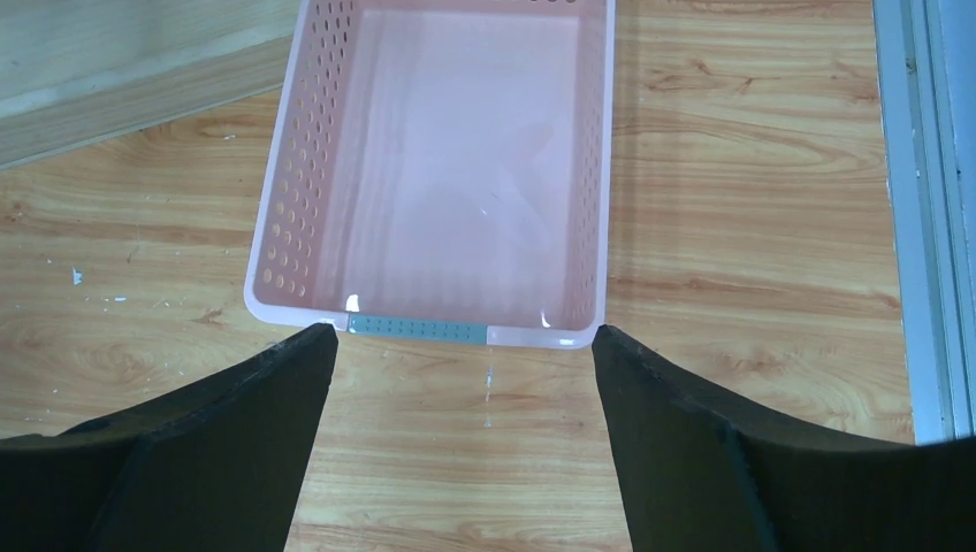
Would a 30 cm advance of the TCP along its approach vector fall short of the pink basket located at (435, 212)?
no
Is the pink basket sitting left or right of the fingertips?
To bring the tool in line with the pink basket, nudge it left.
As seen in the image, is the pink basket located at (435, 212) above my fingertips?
Yes.
